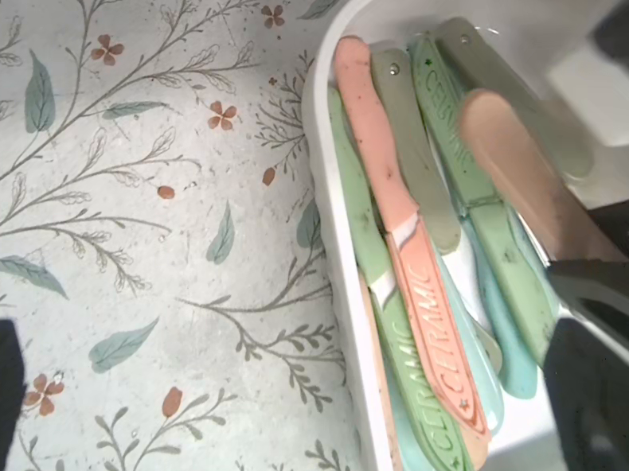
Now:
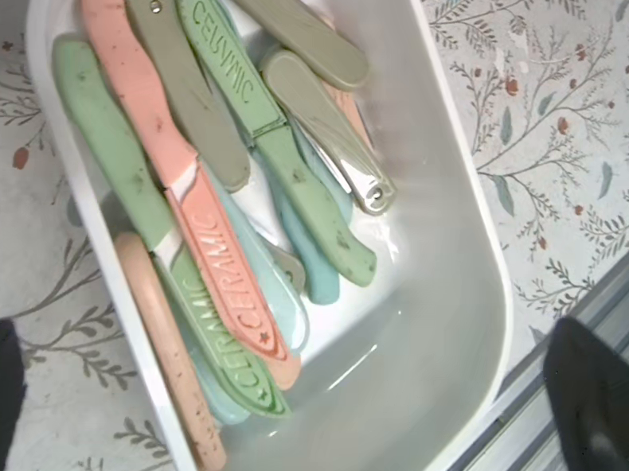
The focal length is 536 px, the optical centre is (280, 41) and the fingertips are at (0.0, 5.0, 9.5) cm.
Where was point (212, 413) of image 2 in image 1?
[401, 463]
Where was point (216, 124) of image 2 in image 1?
[433, 186]
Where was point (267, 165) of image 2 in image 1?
[477, 238]
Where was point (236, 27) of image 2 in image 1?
[463, 99]
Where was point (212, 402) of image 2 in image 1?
[403, 452]
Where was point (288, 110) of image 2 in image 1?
[504, 189]
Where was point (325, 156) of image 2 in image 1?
[536, 243]
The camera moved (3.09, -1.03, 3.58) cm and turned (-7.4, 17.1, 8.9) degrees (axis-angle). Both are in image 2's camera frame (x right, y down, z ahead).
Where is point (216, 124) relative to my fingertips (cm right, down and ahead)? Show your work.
Match in image 1: (433, 186)
Lens distortion: small
Corrected for the turn = (433, 186) rotated by (7.4, -17.1, -8.9) degrees = (282, 98)
Parallax in x = 282 - 216 = 66 px
Pixels from centre = 282 - 280 = 2 px
Depth = (focal length · move right - pixels from centre · move ahead) / parallax = (536 · 3.09 - 2 · 3.58) / 66 = (1656.24 - 7.16) / 66 = 1649.08 / 66 = 25.0 cm
Right of the camera ≈ -3.0 cm
Down from the camera ≈ 3.6 cm
From the fingertips = (right, down, depth) - fingertips = (-3.0, 3.6, 25.0) - (0.0, 5.0, 9.5) = (-3.0, -1.4, 15.5) cm
Would the fingertips close on that exact spot? no
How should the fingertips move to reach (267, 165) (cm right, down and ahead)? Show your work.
Match in image 1: (477, 238)
Lens distortion: small
Corrected for the turn = (477, 238) rotated by (7.4, -17.1, -8.9) degrees = (325, 135)
Parallax in x = 325 - 267 = 58 px
Pixels from centre = 325 - 280 = 45 px
Depth = (focal length · move right - pixels from centre · move ahead) / parallax = (536 · 3.09 - 45 · 3.58) / 58 = (1656.24 - 161.1) / 58 = 1495.14 / 58 = 25.8 cm
Right of the camera ≈ -0.6 cm
Down from the camera ≈ 5.7 cm
From the fingertips = (right, down, depth) - fingertips = (-0.6, 5.7, 25.8) - (0.0, 5.0, 9.5) = (-0.6, 0.7, 16.3) cm
Would the fingertips close on that exact spot? no
